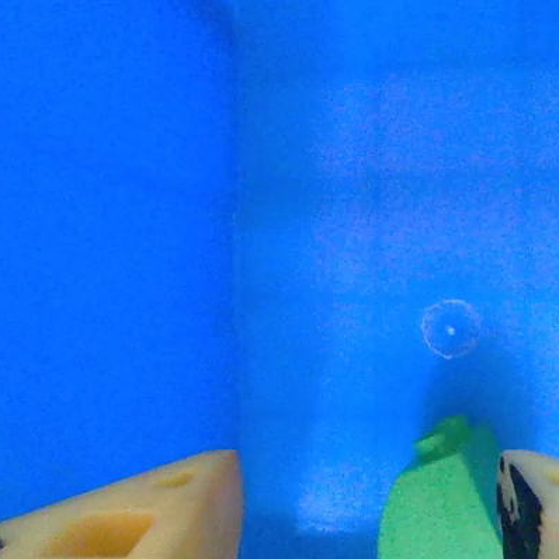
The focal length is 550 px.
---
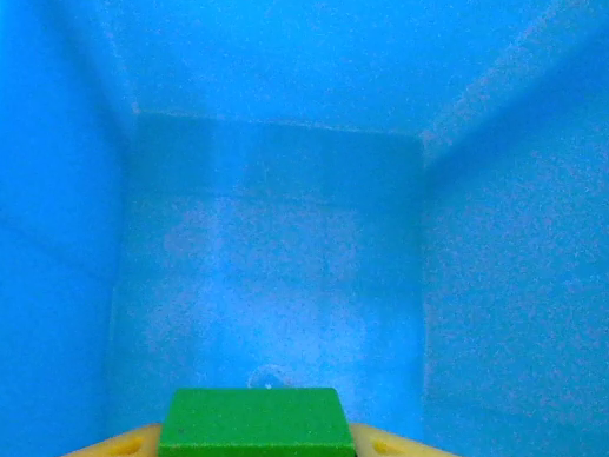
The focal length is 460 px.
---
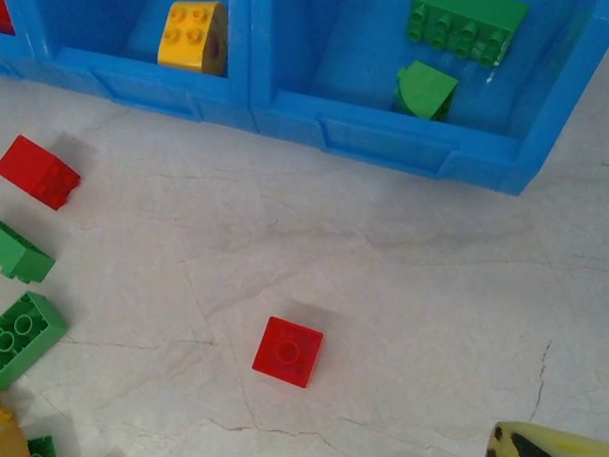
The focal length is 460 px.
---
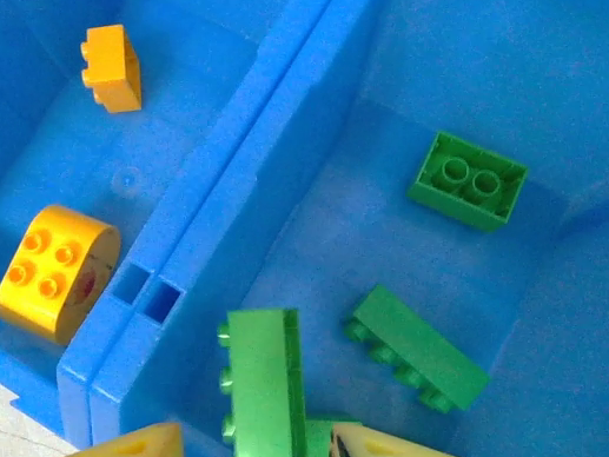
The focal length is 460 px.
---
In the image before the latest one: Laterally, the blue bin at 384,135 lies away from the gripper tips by 6.9 centimeters right.
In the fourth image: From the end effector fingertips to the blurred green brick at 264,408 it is 1.6 centimeters.
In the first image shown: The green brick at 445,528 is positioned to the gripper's right.
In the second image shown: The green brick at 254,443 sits 2.3 centimeters from the gripper's fingertips.
